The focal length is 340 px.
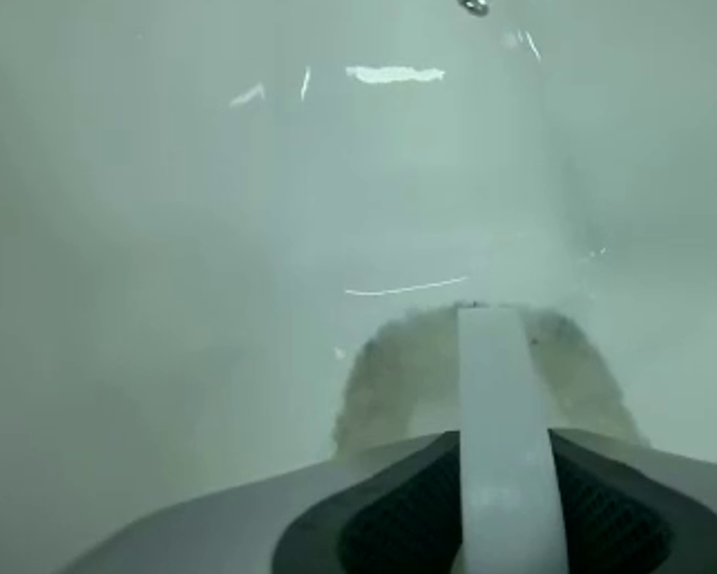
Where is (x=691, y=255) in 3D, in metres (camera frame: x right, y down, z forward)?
(0.447, -0.041, 0.311)

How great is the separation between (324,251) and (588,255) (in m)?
0.38

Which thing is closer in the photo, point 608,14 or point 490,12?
point 608,14

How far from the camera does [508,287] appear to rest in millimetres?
414

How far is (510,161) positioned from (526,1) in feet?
1.33

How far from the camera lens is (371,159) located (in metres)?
0.42

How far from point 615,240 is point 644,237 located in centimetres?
4.6

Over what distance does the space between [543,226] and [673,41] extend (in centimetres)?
35.5

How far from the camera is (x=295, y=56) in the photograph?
1.344 feet

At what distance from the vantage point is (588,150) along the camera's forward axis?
1.426 feet

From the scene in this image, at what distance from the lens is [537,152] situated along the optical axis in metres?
0.46

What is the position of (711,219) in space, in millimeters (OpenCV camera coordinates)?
(455, -90, 279)

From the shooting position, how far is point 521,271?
420 millimetres

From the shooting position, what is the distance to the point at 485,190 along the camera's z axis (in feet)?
1.44

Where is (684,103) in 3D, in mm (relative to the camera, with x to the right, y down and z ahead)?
(425, -265, 280)

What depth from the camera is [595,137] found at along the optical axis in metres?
0.42

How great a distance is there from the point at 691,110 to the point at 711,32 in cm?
12.2

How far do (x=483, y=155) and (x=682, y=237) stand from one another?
32.2 centimetres

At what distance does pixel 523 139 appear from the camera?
0.46 meters
